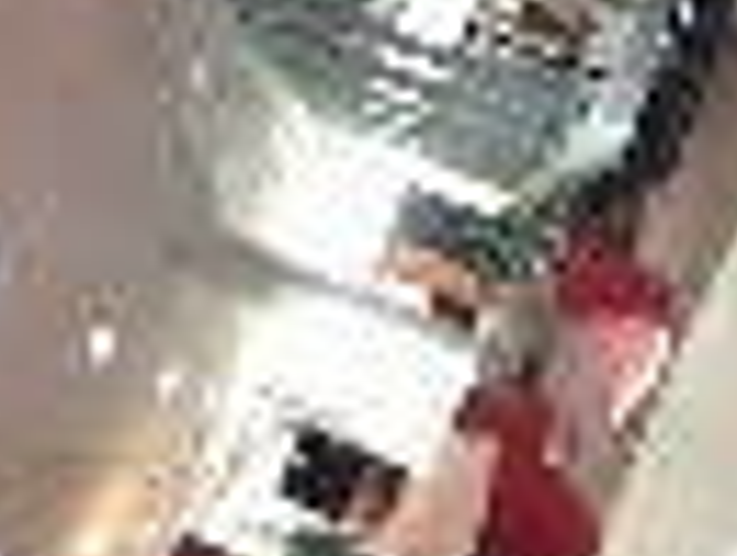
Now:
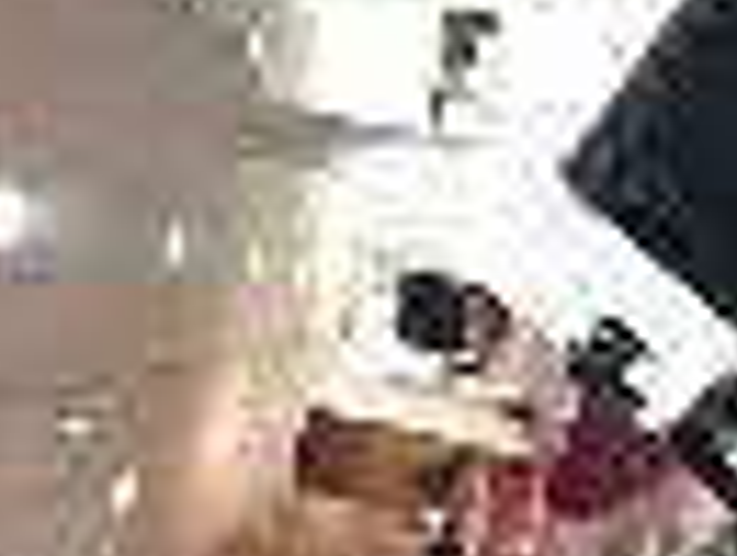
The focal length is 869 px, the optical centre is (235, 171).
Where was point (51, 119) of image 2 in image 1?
[21, 185]
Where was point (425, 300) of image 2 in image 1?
[316, 461]
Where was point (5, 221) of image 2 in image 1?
out of view
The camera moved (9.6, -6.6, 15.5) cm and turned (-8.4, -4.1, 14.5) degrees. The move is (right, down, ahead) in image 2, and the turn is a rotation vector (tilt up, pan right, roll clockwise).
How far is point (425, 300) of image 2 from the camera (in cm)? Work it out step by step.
Same point in image 1: (316, 461)
Lens distortion: too large to triangulate
Estimated depth: about 593.1 cm
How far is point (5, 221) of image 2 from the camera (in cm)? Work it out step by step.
Same point in image 1: out of view, so can't triangulate
Estimated depth: about 355.8 cm
